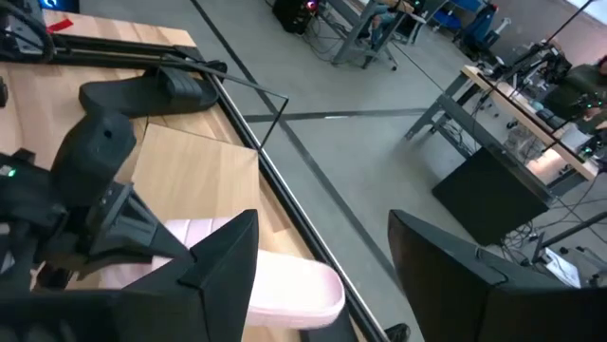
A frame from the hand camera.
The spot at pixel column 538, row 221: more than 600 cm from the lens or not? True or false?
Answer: false
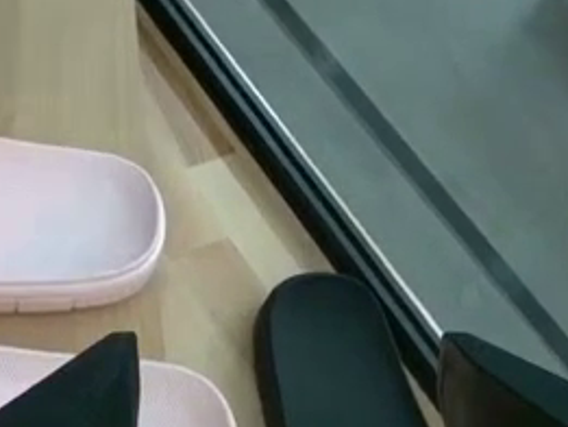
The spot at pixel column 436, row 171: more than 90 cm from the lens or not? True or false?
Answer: true
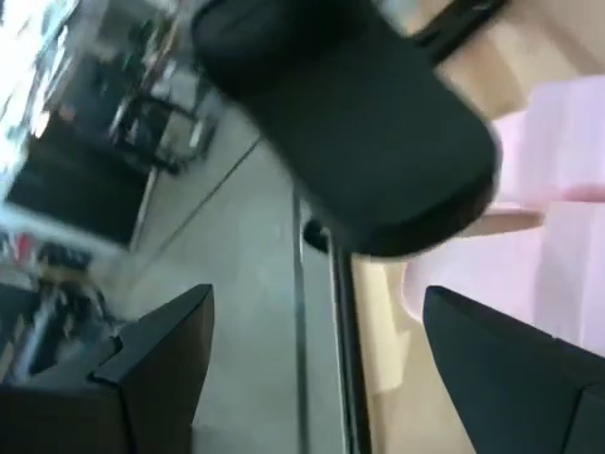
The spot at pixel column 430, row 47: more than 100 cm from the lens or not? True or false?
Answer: false
